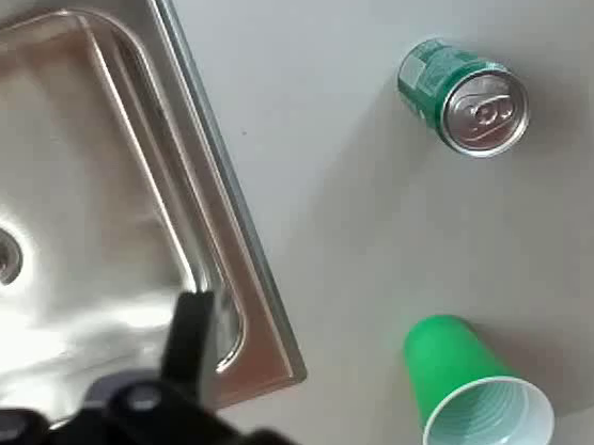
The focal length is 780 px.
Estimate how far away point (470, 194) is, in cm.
59.3
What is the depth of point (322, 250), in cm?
59.8
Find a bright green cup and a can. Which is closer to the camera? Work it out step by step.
Bright green cup: at (488, 420), depth ~ 57.8 cm
Can: at (459, 90), depth ~ 45.6 cm
Comparison: 45.6 < 57.8
Closer: can
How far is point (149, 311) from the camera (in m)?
0.685
